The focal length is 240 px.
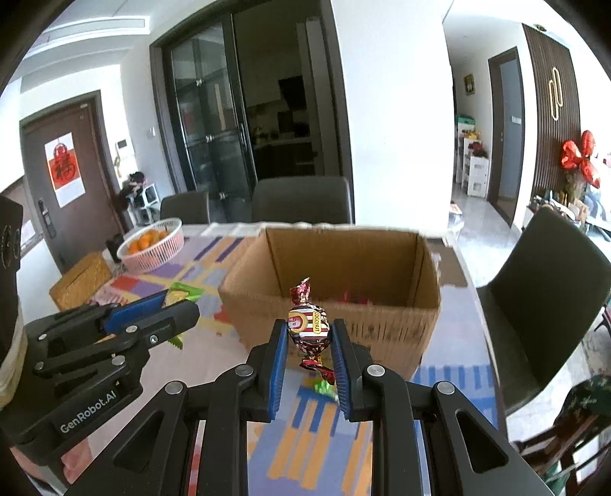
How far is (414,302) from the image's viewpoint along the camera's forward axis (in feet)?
1.032

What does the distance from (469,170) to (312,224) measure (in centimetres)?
312.4

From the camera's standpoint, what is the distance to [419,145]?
1071 millimetres

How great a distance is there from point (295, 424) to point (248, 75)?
4118 mm

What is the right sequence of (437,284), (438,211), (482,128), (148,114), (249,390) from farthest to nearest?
(482,128)
(148,114)
(438,211)
(437,284)
(249,390)

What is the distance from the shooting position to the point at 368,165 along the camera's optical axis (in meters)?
1.237

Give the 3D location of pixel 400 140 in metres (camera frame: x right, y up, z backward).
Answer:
(0.496, 0.671, -1.093)

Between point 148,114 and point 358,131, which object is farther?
point 148,114

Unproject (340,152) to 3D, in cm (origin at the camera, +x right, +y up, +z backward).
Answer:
(18.3, 64.0, -125.0)

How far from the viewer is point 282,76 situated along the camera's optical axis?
2655 millimetres

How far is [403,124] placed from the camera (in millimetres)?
1034

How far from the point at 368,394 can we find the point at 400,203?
1399 millimetres

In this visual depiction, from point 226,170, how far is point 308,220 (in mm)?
1271

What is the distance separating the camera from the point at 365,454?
198mm

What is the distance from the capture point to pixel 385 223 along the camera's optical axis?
1.406m

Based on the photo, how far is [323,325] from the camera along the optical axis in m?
0.109

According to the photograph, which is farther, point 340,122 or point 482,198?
point 482,198

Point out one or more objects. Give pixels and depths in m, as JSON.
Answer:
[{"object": "open brown cardboard box", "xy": [385, 335], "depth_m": 0.210}, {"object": "striped twist-wrapped sweet", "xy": [309, 326], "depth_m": 0.107}]
